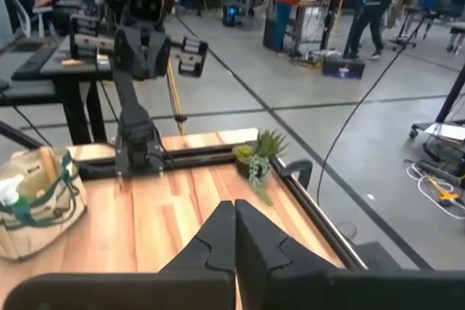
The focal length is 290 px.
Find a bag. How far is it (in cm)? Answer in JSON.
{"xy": [20, 236], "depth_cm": 50.2}
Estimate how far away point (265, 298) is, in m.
0.07
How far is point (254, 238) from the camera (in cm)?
7.5
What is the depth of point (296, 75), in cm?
415.8
